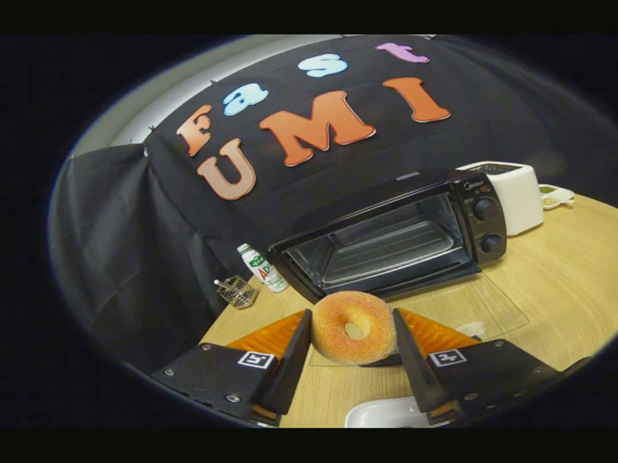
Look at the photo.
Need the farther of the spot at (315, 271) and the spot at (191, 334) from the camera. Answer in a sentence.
The spot at (191, 334) is more distant.
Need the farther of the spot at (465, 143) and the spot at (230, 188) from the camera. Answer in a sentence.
The spot at (230, 188) is more distant.
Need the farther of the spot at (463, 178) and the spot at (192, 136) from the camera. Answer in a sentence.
The spot at (192, 136) is more distant.
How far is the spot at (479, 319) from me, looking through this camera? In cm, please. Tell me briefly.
Estimated at 17.6 centimetres.
